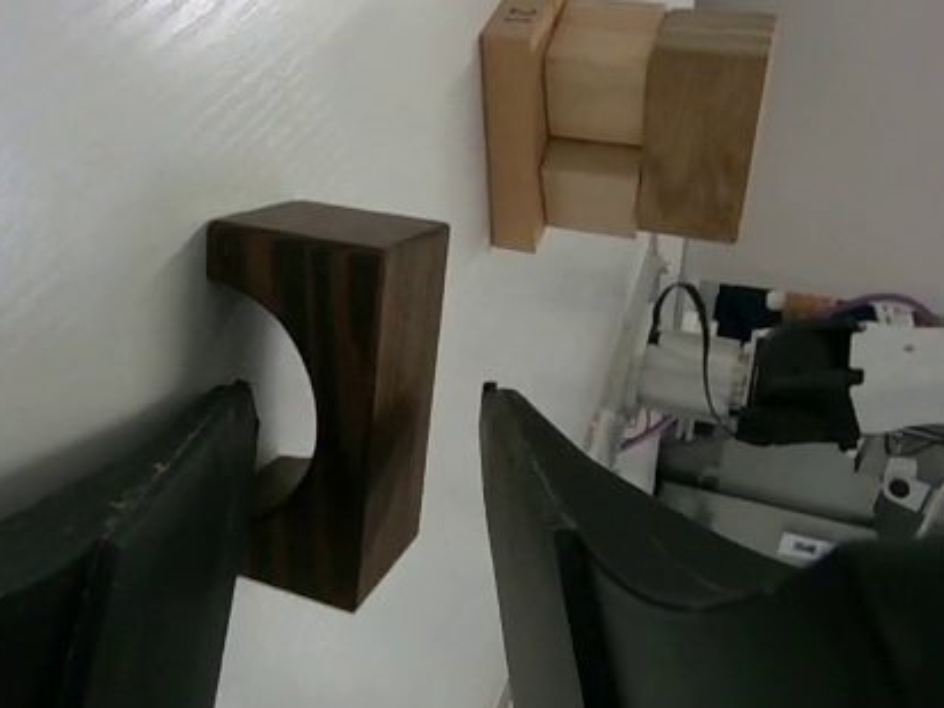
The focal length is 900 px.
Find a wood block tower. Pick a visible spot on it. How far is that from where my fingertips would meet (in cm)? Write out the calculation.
Where the fingertips would meet: pixel (357, 406), depth ≈ 14.9 cm
Wood block tower: pixel (622, 108), depth ≈ 25.5 cm
Forward = object depth − fingertip depth = 25.5 − 14.9 = 10.6 cm
Right of the fingertips ≈ 7.0 cm
Down from the fingertips ≈ -7.1 cm
Total distance = √(forward² + right² + down²) = √(10.6² + 7.0² + (-7.1)²) = 14.6 cm
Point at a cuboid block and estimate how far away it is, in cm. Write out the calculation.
Pixel: (713, 58)
Edge pixels: (681, 234), (718, 12)
Span in pixels = √((718 − 681)² + (234 − 12)²) = 225 px
Actual span ≈ 6.4 cm
Distance = focal length × actual span / span in pixels = 900 × 6.4 / 225 = 25.6 cm
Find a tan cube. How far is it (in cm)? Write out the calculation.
Pixel: (601, 46)
Edge pixels: (587, 139), (611, 4)
Span in pixels = √((611 − 587)² + (139 − 4)²) = 137 px
Actual span ≈ 3.9 cm
Distance = focal length × actual span / span in pixels = 900 × 3.9 / 137 = 25.6 cm
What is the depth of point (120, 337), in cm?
12.0
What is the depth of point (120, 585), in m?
0.083
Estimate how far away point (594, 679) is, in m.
0.068
